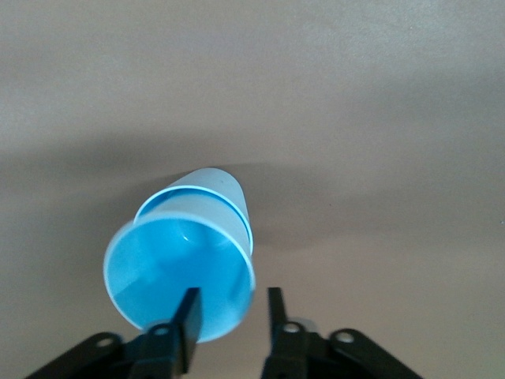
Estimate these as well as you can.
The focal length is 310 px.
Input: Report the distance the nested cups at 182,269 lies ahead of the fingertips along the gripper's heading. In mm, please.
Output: In the pointing direction, the distance still to close between the jaws and the nested cups at 182,269 is 56 mm.
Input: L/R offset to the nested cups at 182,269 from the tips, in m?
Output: The TCP must translate sideways to align with the nested cups at 182,269, by 0.040 m left.
